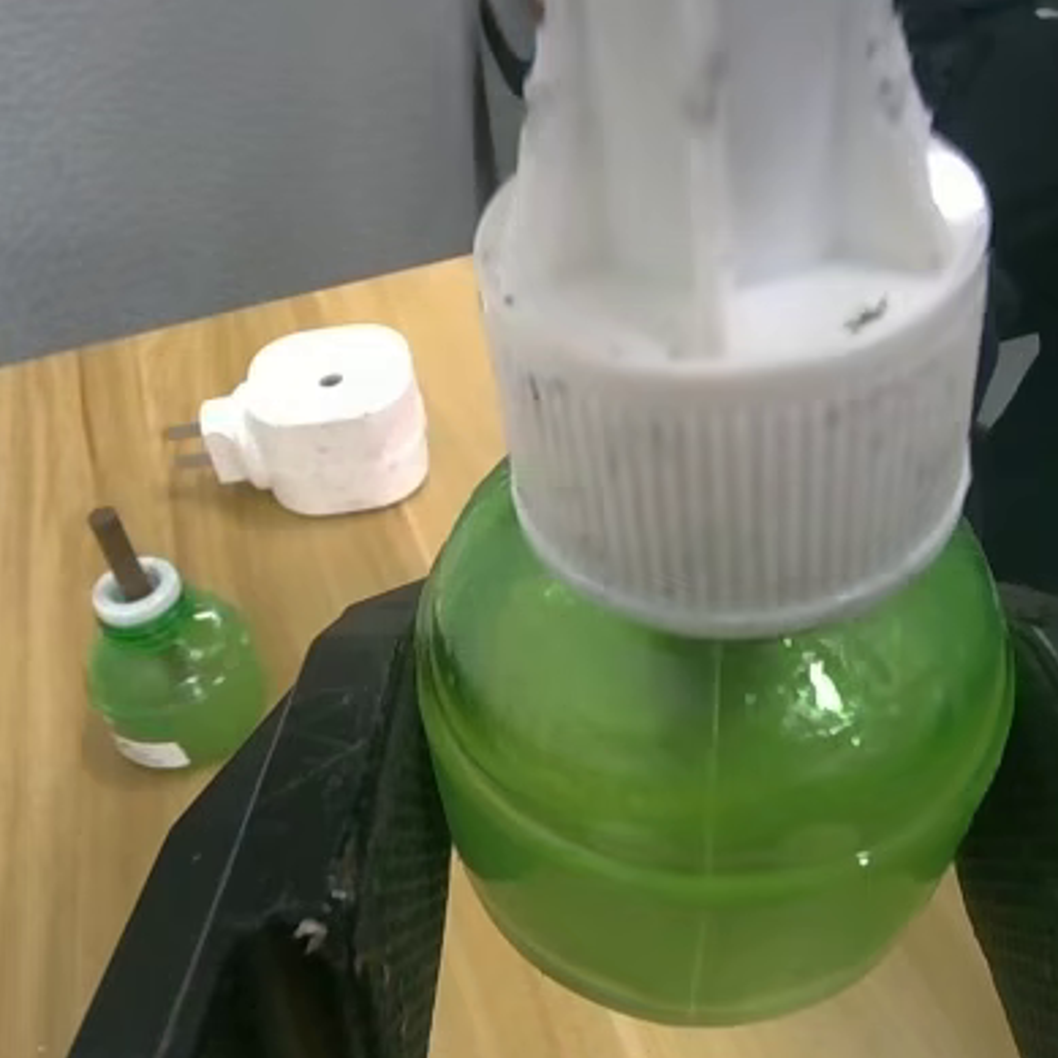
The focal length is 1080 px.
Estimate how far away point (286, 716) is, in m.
0.069
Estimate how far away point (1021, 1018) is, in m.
0.073
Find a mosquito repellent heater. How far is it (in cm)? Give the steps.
Position in the image: (319, 417)
Edges: (201, 442), (421, 408)
Apparent span = sqrt((421 - 201)^2 + (442 - 408)^2) = 223 px
True span ≈ 7.6 cm
Depth = focal length * true span / apparent span = 1080 * 7.6 / 223 = 36.8 cm
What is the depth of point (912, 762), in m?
0.063
